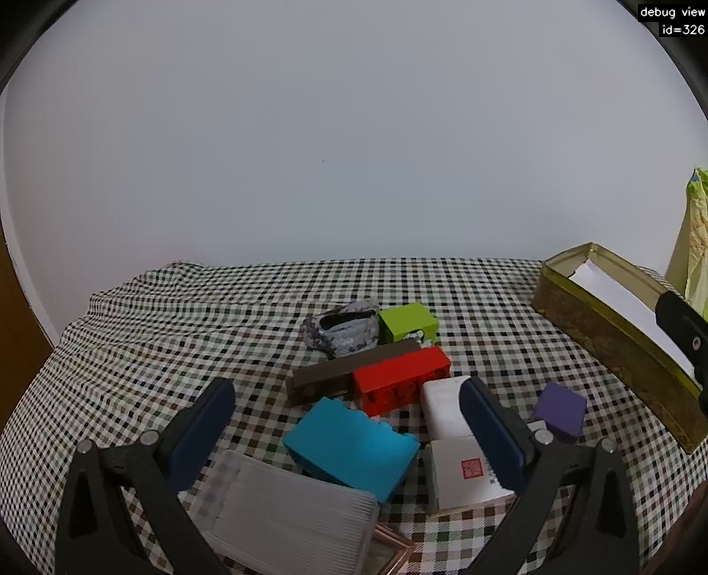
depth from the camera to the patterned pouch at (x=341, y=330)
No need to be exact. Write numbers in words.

eight inches

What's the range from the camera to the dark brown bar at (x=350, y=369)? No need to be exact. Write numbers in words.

seven inches

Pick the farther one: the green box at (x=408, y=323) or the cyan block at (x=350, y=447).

the green box

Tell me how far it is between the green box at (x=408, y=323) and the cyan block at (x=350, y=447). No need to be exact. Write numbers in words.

four inches

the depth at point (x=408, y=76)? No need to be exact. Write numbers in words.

ten inches

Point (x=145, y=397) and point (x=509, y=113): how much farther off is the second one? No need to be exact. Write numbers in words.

three inches

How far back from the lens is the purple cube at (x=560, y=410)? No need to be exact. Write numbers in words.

five inches

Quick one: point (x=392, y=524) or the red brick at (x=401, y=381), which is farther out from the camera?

the red brick at (x=401, y=381)

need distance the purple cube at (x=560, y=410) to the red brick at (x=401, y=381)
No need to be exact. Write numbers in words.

five inches

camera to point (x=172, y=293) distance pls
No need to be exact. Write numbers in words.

thirteen inches

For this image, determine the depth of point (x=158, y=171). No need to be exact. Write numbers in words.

fourteen inches

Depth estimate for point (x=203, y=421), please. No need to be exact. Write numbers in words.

three inches

